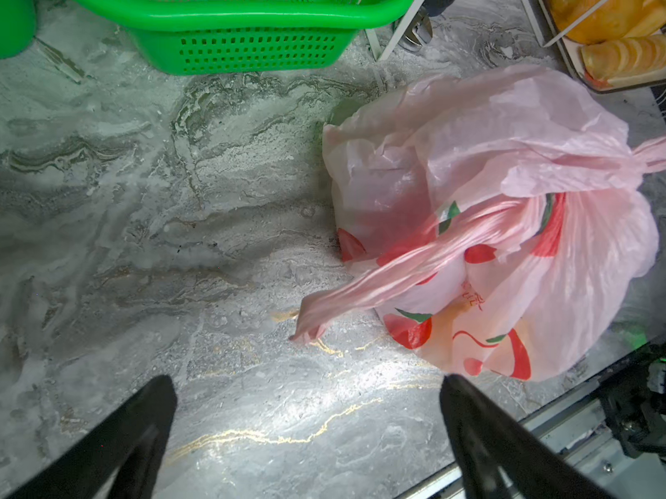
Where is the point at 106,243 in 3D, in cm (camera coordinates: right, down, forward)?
(-17.9, -0.4, 20.6)

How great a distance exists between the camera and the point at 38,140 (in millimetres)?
197

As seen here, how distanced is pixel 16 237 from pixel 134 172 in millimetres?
91

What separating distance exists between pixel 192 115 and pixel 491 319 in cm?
28.3

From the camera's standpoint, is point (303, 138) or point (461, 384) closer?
point (461, 384)

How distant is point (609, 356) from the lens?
1.221 feet

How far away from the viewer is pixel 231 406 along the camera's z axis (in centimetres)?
22.3

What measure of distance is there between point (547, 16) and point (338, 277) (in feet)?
1.573

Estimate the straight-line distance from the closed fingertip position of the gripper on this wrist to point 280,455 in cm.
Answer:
17.7

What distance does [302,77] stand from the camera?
11.22 inches

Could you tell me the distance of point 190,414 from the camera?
0.696ft

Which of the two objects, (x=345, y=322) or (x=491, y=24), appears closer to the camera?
(x=345, y=322)

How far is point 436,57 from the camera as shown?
0.353m

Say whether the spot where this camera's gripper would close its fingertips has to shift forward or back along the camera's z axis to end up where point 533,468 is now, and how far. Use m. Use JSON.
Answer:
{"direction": "back", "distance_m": 0.031}

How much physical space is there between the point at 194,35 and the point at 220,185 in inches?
4.16

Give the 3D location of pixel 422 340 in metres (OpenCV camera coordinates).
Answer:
(0.071, 0.068, 0.238)

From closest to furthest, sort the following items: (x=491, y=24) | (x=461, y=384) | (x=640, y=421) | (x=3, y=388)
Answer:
(x=461, y=384)
(x=3, y=388)
(x=640, y=421)
(x=491, y=24)

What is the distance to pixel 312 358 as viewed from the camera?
25.0 centimetres

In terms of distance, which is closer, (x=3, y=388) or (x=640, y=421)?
(x=3, y=388)

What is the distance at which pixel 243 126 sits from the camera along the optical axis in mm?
256

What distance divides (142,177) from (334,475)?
28.3cm

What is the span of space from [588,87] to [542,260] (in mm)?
430

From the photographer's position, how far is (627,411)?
13.74 inches

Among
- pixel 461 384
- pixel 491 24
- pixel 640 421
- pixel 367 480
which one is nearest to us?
pixel 461 384

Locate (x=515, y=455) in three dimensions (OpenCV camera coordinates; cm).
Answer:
(4.1, 4.3, 7.0)

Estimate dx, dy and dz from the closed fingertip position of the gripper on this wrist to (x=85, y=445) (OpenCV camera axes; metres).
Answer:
(-0.049, -0.002, -0.033)

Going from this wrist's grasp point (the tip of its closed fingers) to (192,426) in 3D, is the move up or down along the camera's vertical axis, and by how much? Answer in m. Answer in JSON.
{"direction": "down", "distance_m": 0.080}
